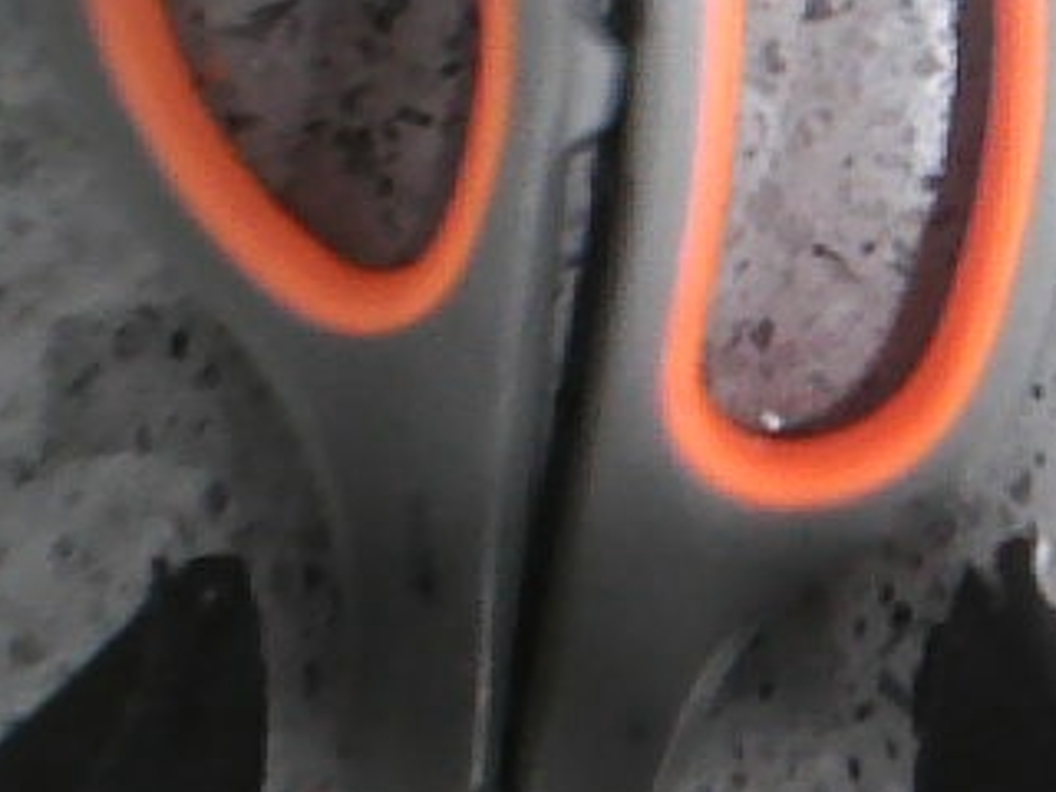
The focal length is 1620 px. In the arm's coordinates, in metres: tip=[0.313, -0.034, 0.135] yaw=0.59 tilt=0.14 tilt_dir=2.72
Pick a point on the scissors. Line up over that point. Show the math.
Scissors: pixel (569, 539)
Going straight down, the gripper lands at: (605, 608)
Offset right in the picture ≈ -0.004 m
Offset up in the picture ≈ 0.005 m
Picture right, in the arm's axes = (cos(yaw), sin(yaw)) = (cos(0.59), sin(0.59)) = (0.831, 0.556)
Picture up, in the arm's axes = (-sin(yaw), cos(yaw)) = (-0.556, 0.831)
Move = offset right × picture right + offset up × picture up = -0.004 × (0.831, 0.556) + 0.005 × (-0.556, 0.831) = (-0.006, 0.002) m
Goal = tip + move = (0.313, -0.034) + (-0.006, 0.002) = (0.307, -0.032) m
Length of the move = √((-0.006)² + 0.002²) = 0.006 m
Lined up to begin with (within 0.02 m)? 0.006 < 0.02, so yes
